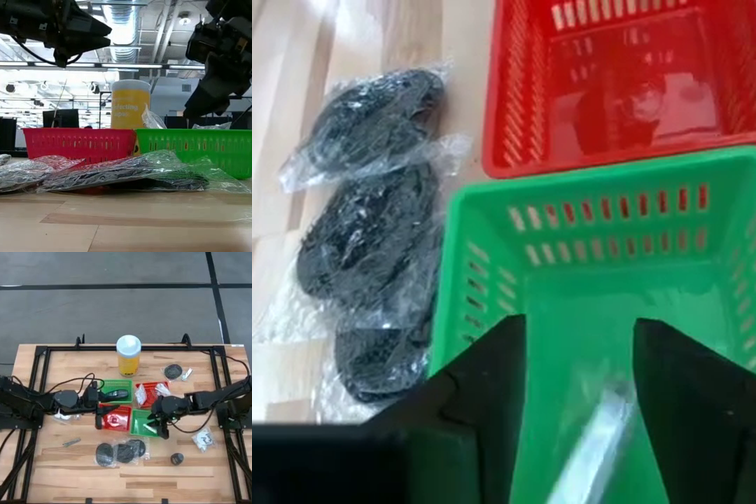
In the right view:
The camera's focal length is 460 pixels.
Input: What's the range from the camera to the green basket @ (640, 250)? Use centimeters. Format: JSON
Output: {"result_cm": 19.2}
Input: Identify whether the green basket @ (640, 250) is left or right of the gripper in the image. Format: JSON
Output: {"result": "right"}
